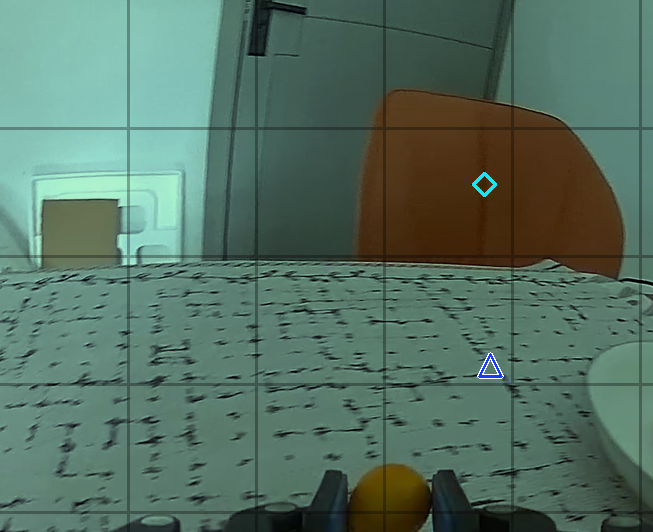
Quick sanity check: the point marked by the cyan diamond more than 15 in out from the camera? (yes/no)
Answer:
yes
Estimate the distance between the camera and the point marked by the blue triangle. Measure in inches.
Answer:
14.3 in
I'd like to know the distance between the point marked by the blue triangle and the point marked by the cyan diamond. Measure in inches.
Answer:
20.5 in
